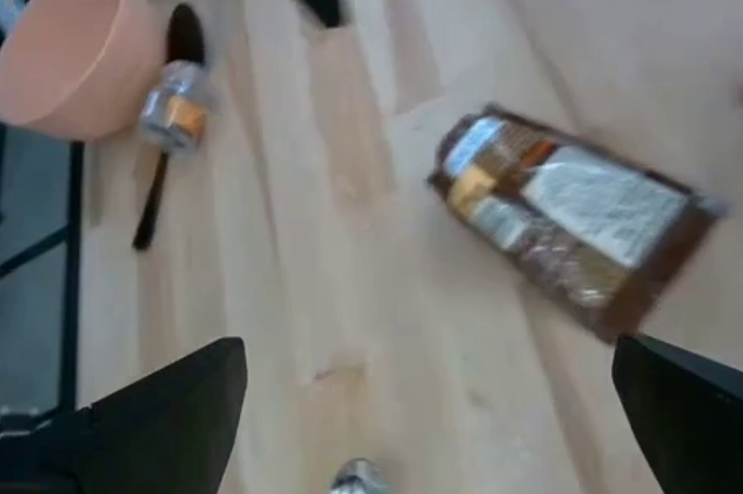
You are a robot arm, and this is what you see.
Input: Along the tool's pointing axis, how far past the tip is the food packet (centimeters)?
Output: 14.6 centimeters
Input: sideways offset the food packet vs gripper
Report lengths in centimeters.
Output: 8.5 centimeters to the right
